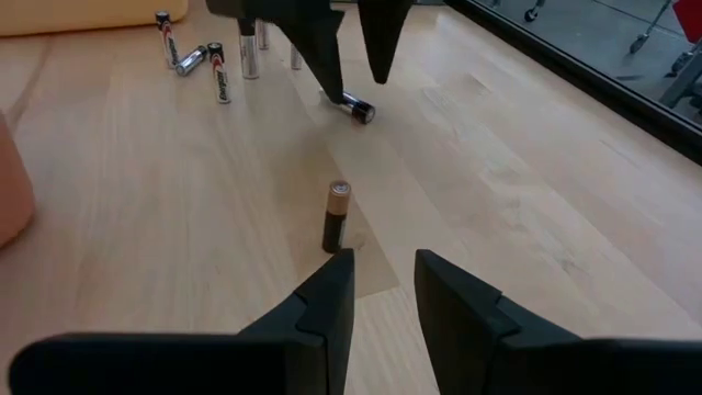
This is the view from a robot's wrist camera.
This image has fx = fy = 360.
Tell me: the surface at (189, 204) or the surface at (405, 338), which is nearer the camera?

The surface at (405, 338)

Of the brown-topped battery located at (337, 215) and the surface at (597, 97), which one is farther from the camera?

The surface at (597, 97)

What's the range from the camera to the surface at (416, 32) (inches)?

17.5 inches

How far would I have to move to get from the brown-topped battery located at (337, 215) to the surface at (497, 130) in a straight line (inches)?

7.7 inches

